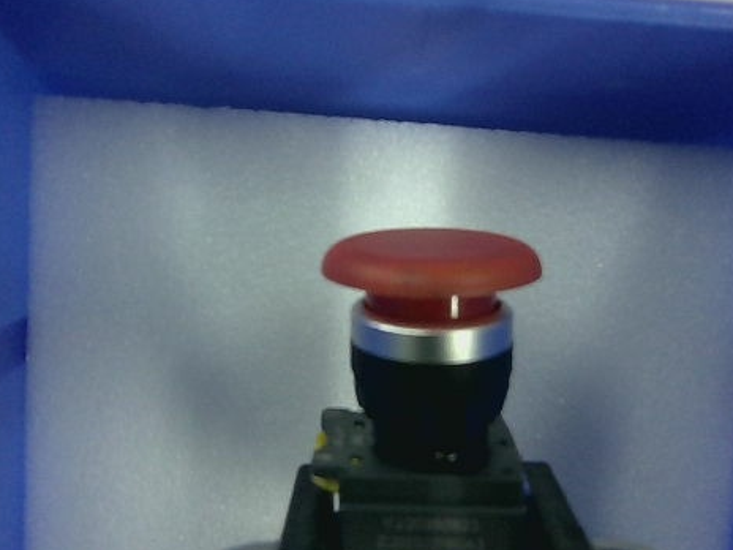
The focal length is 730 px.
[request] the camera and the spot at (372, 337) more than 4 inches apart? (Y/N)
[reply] Y.
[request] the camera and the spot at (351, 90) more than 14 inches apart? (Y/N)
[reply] N.
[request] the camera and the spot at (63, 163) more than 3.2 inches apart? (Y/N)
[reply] Y.
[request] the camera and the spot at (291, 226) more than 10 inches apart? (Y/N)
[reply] N.
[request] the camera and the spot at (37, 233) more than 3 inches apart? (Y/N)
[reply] Y.
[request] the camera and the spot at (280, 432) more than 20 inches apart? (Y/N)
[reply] N.
